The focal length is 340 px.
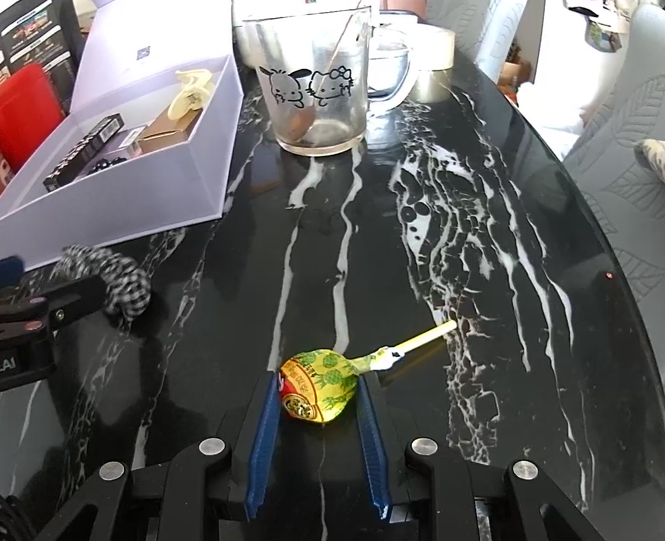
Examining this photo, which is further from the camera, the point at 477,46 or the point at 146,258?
the point at 477,46

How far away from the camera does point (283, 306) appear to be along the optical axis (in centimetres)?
16.4

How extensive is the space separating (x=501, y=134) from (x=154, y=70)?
369mm

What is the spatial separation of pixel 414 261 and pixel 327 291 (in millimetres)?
49

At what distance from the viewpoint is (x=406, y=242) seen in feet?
0.603

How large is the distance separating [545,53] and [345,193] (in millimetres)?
1943

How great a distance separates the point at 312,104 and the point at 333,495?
0.216 m

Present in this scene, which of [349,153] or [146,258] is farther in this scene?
[349,153]

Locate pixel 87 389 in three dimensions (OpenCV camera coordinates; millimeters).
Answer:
(-131, 62, 139)

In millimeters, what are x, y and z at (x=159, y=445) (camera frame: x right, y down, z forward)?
(-76, 77, 121)

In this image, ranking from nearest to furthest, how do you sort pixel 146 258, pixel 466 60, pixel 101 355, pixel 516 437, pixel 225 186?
pixel 516 437, pixel 101 355, pixel 146 258, pixel 225 186, pixel 466 60

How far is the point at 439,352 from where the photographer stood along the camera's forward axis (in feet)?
0.464

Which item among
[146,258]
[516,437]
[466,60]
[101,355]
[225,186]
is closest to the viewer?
[516,437]

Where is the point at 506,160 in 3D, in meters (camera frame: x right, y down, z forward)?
(0.137, -0.088, 0.232)

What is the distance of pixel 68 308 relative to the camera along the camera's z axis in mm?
114

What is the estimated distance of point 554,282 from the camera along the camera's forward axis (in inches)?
6.24

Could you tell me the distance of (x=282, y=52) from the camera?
0.174 metres

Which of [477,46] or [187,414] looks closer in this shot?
[187,414]

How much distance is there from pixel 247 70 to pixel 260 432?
484 millimetres

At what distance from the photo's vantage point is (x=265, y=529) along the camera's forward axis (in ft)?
0.325

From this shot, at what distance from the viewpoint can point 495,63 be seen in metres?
0.448

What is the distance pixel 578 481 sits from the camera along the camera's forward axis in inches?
3.71

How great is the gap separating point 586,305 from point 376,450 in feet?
0.490
